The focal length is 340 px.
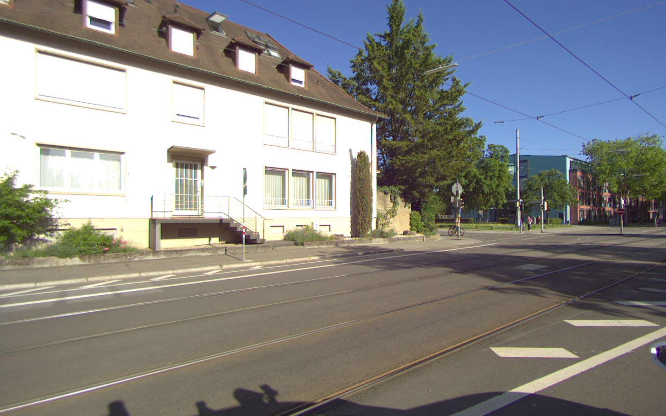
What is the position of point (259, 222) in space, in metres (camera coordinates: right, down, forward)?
(-3.71, 0.58, 16.78)

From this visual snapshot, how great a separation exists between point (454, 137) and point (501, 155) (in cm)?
2136

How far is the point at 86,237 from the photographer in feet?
36.2

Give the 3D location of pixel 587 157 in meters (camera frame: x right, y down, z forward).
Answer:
(51.39, -10.31, 69.75)

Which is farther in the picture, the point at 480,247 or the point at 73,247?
the point at 480,247

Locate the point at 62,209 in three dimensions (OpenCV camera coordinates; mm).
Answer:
(-9655, -32, 12060)

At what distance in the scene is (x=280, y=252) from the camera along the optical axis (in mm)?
13965

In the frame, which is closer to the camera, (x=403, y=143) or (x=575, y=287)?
(x=575, y=287)

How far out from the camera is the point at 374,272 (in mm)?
8700

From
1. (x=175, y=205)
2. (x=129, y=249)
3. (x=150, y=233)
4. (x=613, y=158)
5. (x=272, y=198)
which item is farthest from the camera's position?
(x=613, y=158)

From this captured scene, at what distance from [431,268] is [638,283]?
14.2 feet

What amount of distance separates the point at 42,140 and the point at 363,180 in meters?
14.2

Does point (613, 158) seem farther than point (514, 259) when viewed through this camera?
Yes

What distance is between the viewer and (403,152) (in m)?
25.0

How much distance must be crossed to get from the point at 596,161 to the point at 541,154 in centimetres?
940

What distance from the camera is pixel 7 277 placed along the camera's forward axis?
8.76 meters

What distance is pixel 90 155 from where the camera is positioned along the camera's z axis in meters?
13.0

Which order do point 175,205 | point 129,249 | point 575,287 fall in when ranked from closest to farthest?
point 575,287 < point 129,249 < point 175,205

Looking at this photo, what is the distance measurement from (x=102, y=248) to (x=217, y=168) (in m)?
5.71

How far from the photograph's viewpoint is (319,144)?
755 inches

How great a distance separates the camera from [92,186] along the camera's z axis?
12.8m

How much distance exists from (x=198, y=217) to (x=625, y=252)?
1643 cm

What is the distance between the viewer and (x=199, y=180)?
593 inches
